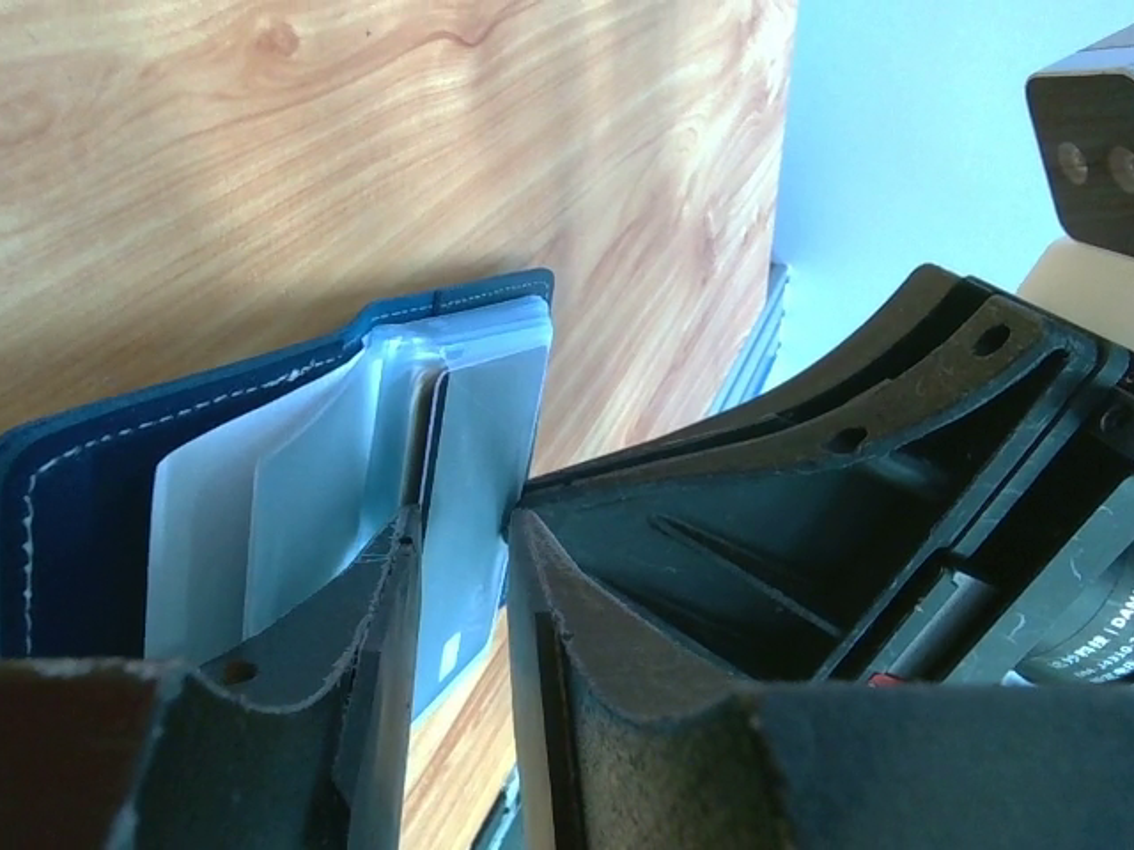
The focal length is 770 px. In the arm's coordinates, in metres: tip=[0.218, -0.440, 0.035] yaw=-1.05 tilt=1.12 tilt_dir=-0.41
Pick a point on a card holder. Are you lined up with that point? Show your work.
Card holder: pixel (62, 487)
Spot straight below the gripper: (350, 491)
Gap right in the picture ≈ -0.066 m
Gap up in the picture ≈ 0.025 m
Picture right, in the arm's axes = (cos(yaw), sin(yaw)) = (cos(-1.05), sin(-1.05)) = (0.498, -0.867)
Picture up, in the arm's axes = (-sin(yaw), cos(yaw)) = (0.867, 0.498)
Move = gap right × picture right + gap up × picture up = -0.066 × (0.498, -0.867) + 0.025 × (0.867, 0.498) = (-0.011, 0.070) m
Goal = tip + move = (0.218, -0.440) + (-0.011, 0.070) = (0.207, -0.370) m
Length of the move = √((-0.011)² + 0.070²) = 0.071 m
Lined up (within 0.02 m)? 0.071 ≥ 0.02, so no
